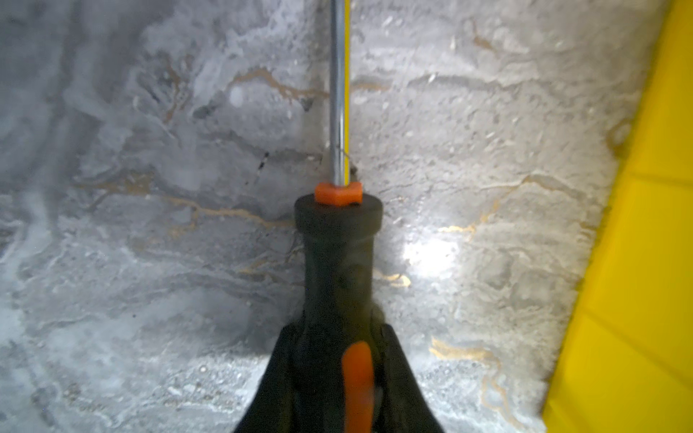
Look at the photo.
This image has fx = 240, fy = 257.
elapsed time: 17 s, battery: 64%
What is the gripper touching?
A black and orange screwdriver handle.
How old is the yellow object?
Can't tell from the photo.
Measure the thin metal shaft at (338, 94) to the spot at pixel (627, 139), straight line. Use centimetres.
About 9.2 cm
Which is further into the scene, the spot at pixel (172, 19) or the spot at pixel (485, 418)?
The spot at pixel (485, 418)
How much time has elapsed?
17 s.
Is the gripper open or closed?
Closed around a handle.
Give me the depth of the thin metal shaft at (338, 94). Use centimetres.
About 6.7 cm
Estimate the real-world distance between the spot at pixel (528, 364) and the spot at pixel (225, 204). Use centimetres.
About 13.3 cm
